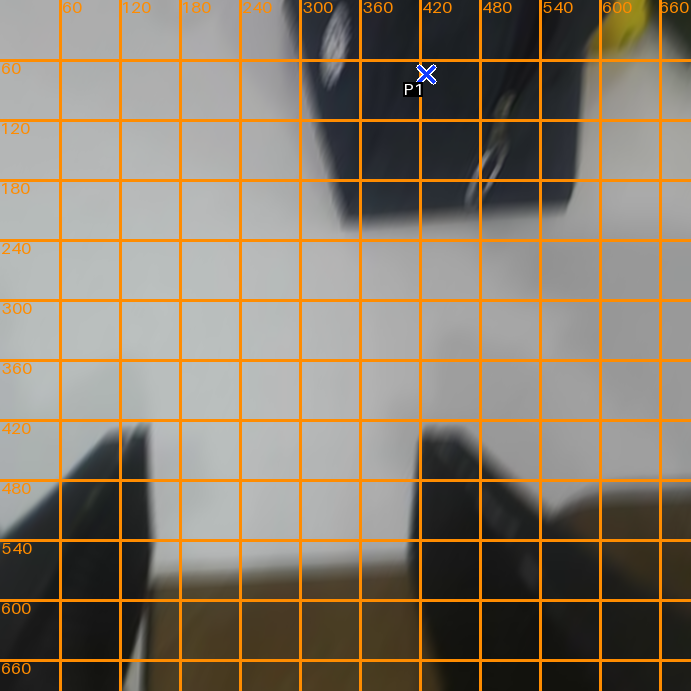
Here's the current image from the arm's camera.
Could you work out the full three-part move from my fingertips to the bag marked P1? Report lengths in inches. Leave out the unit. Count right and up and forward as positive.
(2.6, 1.4, 10.0)

